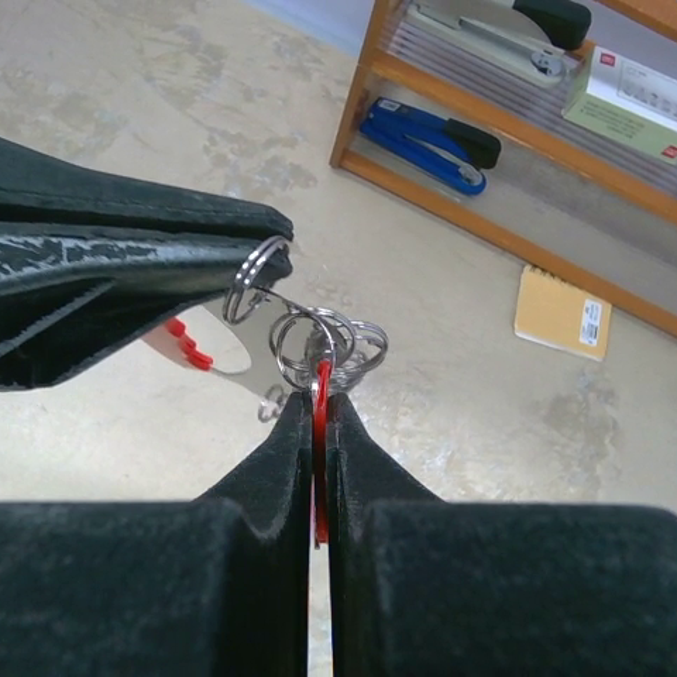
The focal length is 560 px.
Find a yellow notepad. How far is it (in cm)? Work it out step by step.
Pixel: (557, 316)
Endpoints: (518, 299), (608, 329)
Span in the image = sqrt((608 - 518)**2 + (329 - 299)**2) = 95 px
Actual span ~ 10.4 cm
Depth = focal length * actual span / span in the image = 560 * 10.4 / 95 = 61.3 cm
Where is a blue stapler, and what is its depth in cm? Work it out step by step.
Pixel: (450, 148)
Endpoints: (418, 165), (441, 119)
Span in the image = sqrt((441 - 418)**2 + (165 - 119)**2) = 51 px
Actual span ~ 5.4 cm
Depth = focal length * actual span / span in the image = 560 * 5.4 / 51 = 59.3 cm
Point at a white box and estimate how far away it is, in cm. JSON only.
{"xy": [626, 102], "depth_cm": 45.5}
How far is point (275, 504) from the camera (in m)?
0.077
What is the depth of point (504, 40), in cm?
48.1
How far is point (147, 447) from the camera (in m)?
0.490
